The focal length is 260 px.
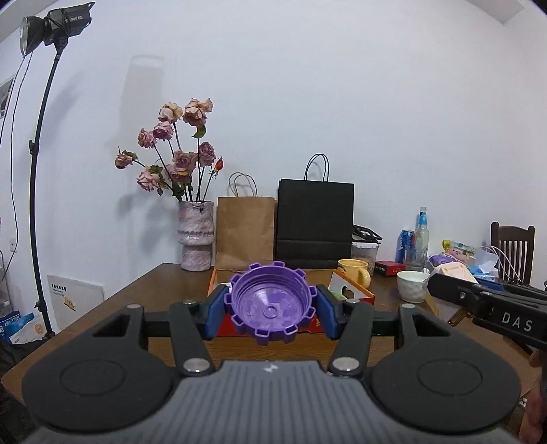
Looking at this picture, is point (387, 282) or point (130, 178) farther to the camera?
point (130, 178)

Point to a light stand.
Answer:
(33, 171)

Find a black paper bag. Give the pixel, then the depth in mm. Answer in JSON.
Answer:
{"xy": [314, 225], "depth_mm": 830}

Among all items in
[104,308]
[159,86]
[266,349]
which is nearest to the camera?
[266,349]

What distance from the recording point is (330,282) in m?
0.687

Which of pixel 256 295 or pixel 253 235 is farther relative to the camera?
pixel 253 235

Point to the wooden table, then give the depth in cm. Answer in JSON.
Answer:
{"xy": [136, 293], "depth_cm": 59.4}

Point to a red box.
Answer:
(355, 293)

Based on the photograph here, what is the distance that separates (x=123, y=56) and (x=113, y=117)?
0.327 metres

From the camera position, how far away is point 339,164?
0.919 m

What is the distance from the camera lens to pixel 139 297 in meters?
0.566

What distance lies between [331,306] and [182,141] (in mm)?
950

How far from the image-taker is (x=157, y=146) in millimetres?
896

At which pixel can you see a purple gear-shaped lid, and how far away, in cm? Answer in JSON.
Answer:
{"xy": [271, 302], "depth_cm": 14.5}

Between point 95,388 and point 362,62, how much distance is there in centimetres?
118.8

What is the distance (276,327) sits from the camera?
0.133 m

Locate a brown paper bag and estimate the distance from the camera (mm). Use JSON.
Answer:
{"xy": [245, 232], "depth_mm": 874}

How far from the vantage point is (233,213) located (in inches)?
34.88

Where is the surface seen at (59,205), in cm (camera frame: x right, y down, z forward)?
(-103.3, -11.2, 91.7)

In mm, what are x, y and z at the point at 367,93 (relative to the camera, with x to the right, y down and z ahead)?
(386, -550, 885)

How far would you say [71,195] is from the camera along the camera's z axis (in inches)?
36.04

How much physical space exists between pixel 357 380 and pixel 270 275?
0.101 m

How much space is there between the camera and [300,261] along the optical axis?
837mm
